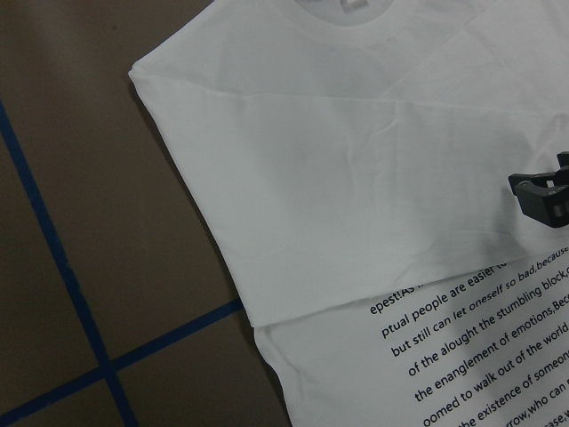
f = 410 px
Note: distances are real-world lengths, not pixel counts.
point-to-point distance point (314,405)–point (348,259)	130 mm
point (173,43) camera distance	399 mm
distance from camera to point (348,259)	381 mm
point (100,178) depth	367 mm
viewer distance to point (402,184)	409 mm
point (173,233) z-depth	368 mm
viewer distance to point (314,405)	356 mm
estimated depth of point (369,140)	411 mm
